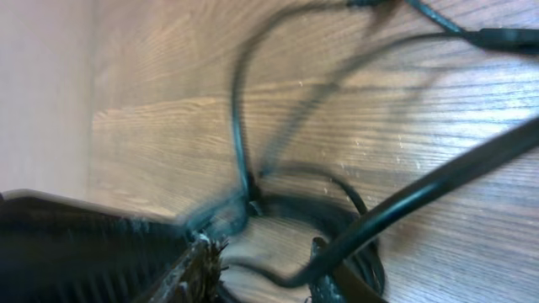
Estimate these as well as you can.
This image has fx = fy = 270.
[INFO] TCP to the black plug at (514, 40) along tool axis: 8.7 cm
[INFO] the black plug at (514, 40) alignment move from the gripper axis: Right: 13.3 cm and up: 6.4 cm
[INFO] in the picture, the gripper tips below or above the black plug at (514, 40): Below
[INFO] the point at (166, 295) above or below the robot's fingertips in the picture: Below
